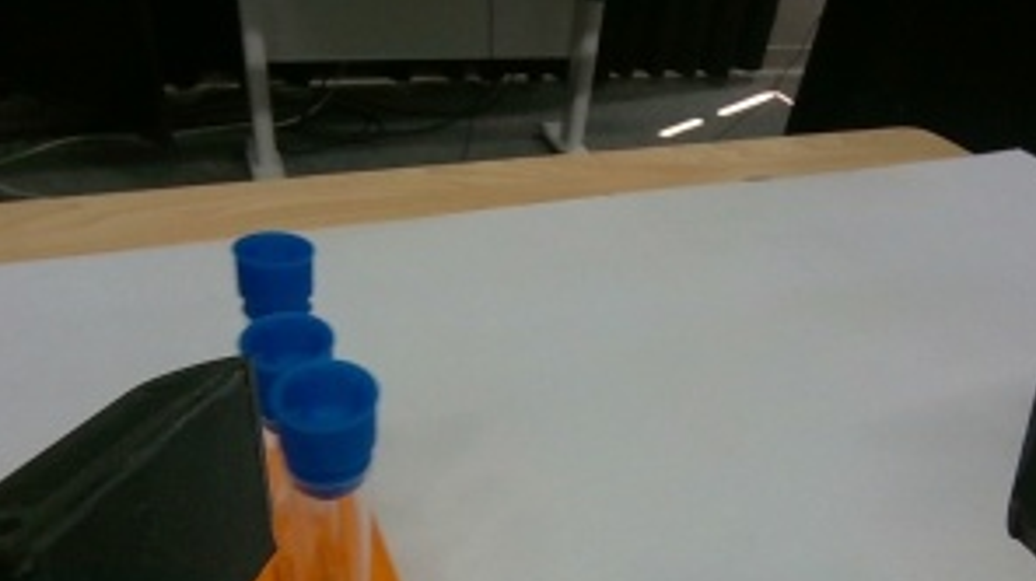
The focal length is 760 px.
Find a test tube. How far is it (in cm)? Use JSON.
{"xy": [327, 393], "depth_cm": 12.3}
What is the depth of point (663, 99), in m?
2.395
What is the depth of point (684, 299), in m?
0.383
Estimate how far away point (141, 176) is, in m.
1.610
